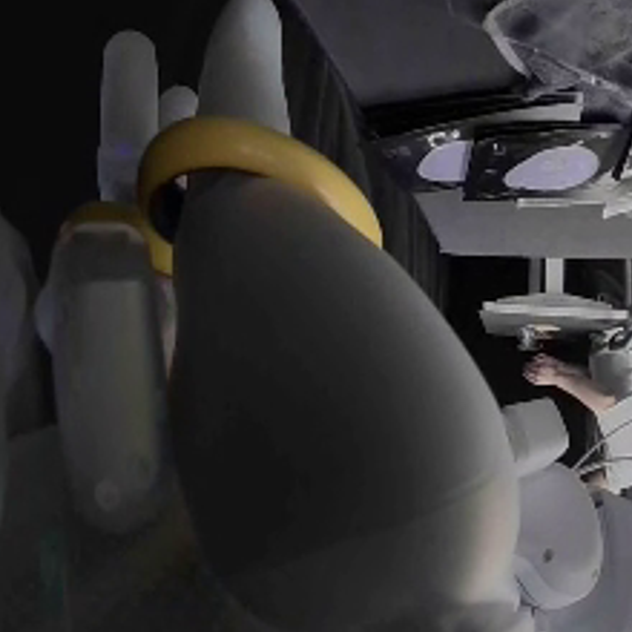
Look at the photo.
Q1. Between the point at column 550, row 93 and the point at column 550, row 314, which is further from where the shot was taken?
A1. The point at column 550, row 314

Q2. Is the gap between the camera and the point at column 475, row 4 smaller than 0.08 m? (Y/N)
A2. N

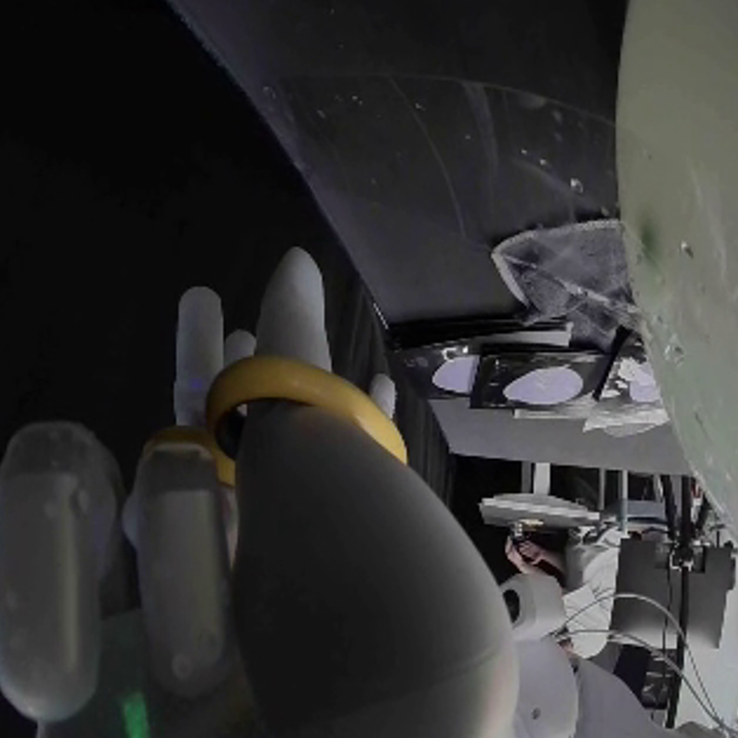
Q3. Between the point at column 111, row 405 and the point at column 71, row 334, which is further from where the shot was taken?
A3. The point at column 111, row 405

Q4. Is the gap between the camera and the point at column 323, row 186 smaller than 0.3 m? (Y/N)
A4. Y

